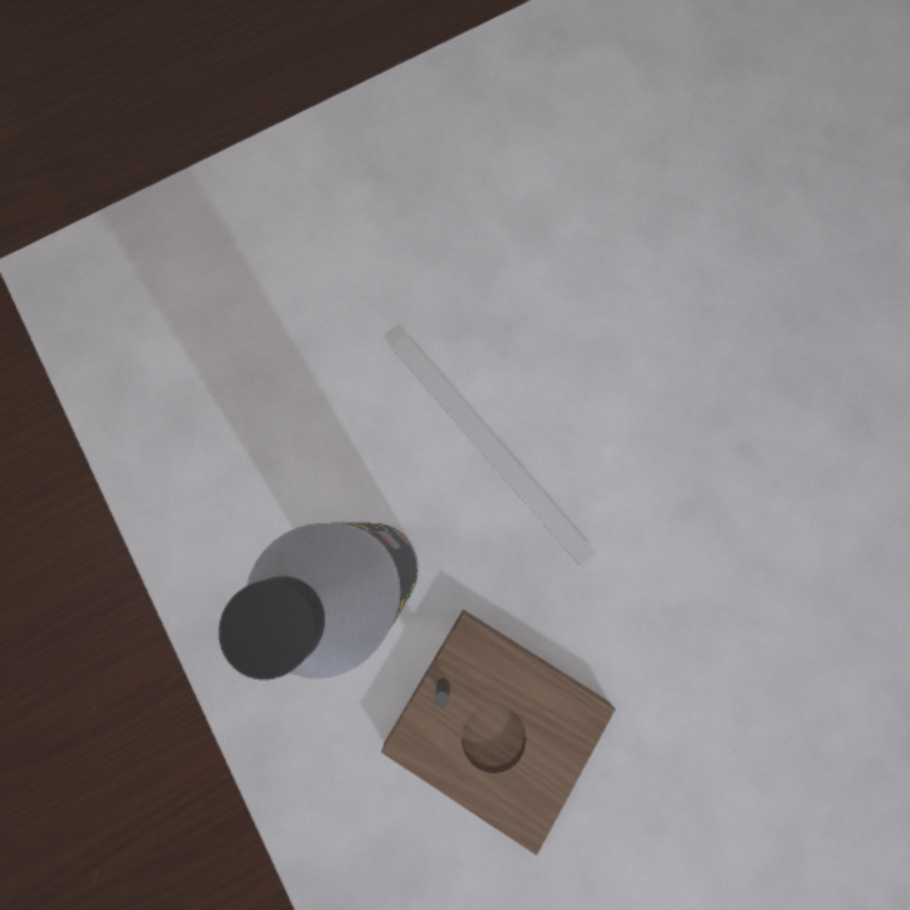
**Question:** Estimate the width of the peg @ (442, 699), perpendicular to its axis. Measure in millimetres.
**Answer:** Around 9 mm.

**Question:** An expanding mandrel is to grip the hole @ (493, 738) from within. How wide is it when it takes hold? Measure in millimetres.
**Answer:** Around 43 mm.

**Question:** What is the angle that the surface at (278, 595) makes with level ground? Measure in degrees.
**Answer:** Around 0 degrees.

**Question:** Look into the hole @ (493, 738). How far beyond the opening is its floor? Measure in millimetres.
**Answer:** Around 9 mm.

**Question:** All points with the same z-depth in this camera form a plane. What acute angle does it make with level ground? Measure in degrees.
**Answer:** Around 8 degrees.

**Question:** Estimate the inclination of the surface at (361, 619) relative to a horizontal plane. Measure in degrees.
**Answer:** Around 64 degrees.

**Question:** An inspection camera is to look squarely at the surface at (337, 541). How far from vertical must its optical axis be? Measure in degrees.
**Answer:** Around 64 degrees.

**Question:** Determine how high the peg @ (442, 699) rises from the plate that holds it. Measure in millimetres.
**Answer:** Around 27 mm.

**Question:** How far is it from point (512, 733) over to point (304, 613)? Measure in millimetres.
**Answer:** Around 246 mm.

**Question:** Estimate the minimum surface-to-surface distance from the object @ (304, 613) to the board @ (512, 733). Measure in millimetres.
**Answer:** Around 37 mm.

